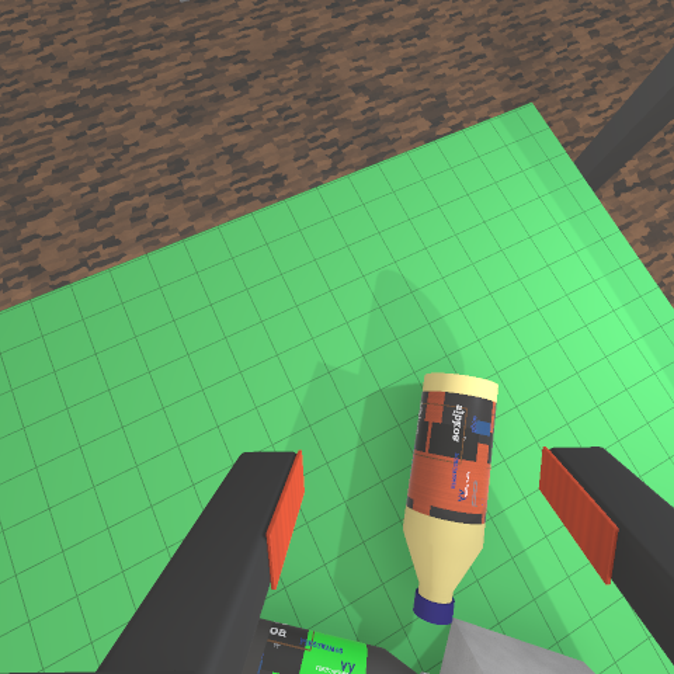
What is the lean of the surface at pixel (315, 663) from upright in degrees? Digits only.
49
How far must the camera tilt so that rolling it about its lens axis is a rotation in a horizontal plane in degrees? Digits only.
13
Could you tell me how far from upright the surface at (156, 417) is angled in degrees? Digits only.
90
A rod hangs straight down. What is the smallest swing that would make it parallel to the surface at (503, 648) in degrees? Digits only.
0
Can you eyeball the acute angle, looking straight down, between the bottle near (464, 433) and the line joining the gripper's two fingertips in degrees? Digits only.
79
